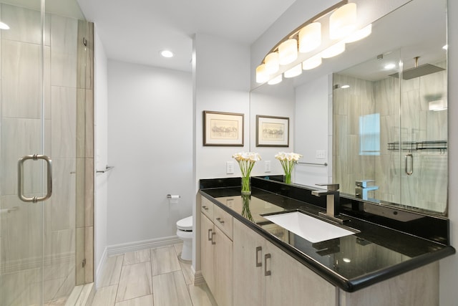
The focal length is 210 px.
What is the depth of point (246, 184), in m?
1.92
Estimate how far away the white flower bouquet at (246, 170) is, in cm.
193.0
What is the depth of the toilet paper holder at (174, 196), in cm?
280.1
